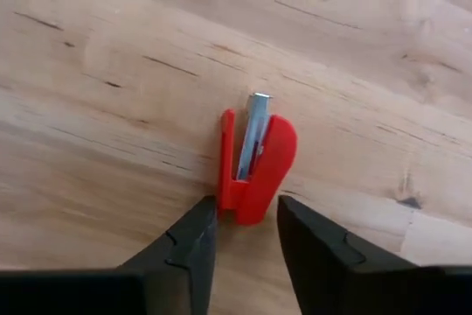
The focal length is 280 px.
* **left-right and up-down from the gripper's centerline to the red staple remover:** Left 0.2 centimetres, up 0.6 centimetres.
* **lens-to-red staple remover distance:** 10.6 centimetres.
